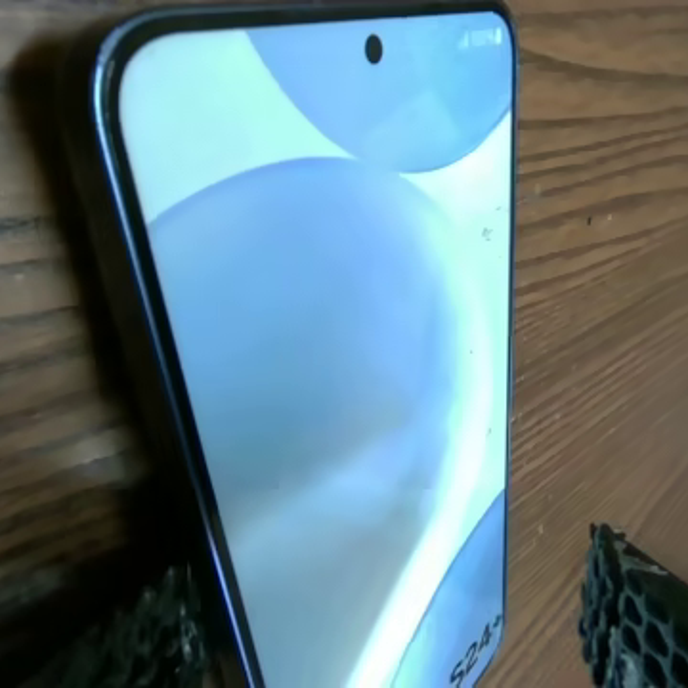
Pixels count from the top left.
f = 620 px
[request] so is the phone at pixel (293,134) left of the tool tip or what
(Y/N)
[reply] Y
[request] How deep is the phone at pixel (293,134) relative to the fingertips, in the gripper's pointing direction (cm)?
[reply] 0.9 centimetres
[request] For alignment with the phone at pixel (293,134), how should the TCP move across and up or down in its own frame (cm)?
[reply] left by 1.3 centimetres and up by 6.2 centimetres
